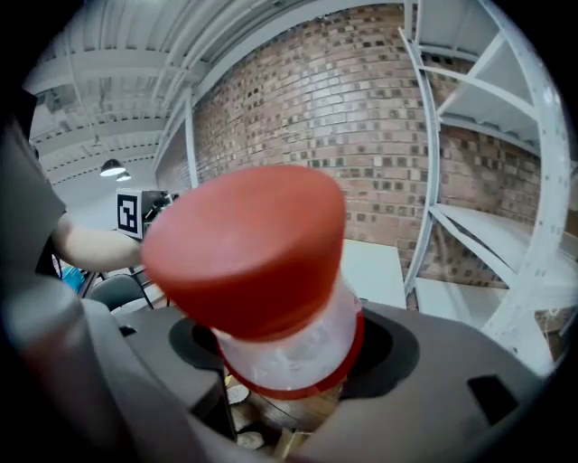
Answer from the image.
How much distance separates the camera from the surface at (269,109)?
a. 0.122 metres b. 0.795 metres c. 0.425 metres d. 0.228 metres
b
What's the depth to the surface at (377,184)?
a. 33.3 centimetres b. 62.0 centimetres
b
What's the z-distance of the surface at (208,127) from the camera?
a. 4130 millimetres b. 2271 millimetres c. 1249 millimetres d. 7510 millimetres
c
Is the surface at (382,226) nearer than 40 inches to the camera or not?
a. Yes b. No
a
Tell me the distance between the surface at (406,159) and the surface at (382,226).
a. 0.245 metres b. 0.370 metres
b
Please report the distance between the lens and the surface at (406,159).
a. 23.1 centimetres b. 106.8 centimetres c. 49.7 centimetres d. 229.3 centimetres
c
